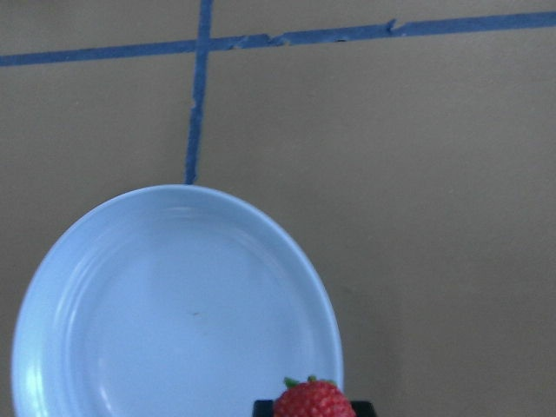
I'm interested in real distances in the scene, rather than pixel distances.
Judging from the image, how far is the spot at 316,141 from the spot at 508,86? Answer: ~4.5 inches
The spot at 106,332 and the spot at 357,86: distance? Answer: ~8.8 inches
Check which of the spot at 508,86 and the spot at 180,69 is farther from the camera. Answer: The spot at 180,69
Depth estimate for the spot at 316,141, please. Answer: ~9.9 inches
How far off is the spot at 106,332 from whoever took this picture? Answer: ~10.2 inches
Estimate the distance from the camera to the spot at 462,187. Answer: ~8.9 inches
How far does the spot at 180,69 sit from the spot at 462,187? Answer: ~8.0 inches
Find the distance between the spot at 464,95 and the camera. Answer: ~9.3 inches
